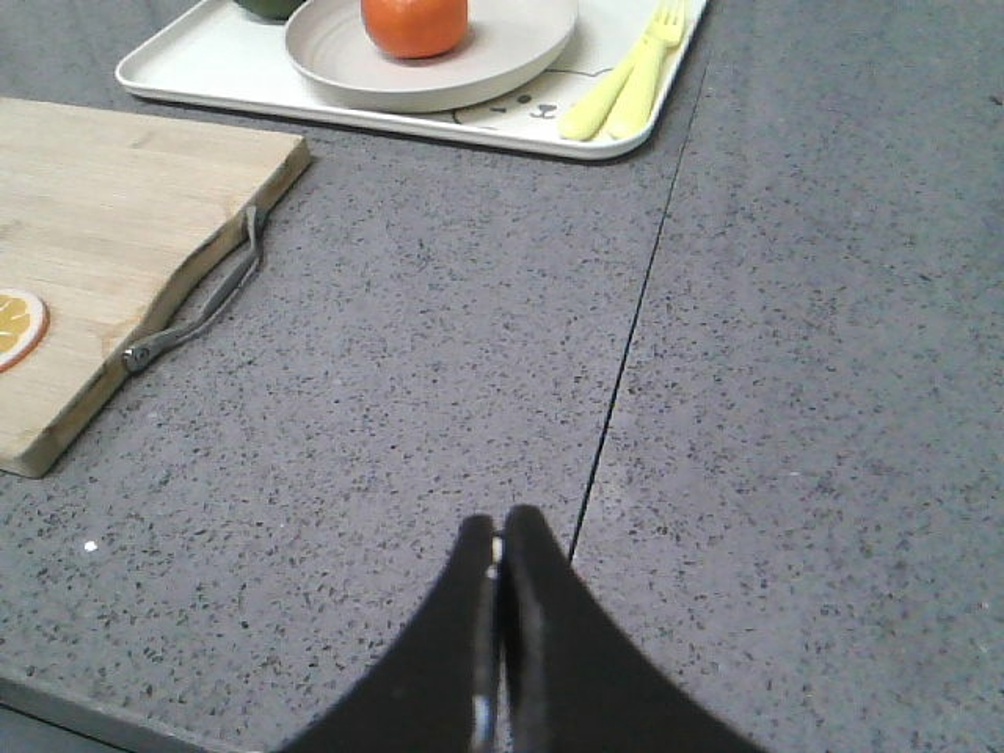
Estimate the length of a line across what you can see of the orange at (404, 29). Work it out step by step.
True size ~ 6.7 cm
Edge pixels: (366, 29), (466, 29)
Size in the image = 466 - 366 = 100 px
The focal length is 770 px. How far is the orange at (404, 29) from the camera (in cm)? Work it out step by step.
Distance from the camera = focal length * true size / size in the image = 770 * 6.7 / 100 = 51.6 cm
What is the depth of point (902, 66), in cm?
49.9
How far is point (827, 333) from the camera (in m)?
0.35
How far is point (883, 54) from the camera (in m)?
0.51
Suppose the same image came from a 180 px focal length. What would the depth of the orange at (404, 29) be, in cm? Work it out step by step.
Distance from the camera = focal length * true size / size in the image = 180 * 6.7 / 100 = 12.1 cm
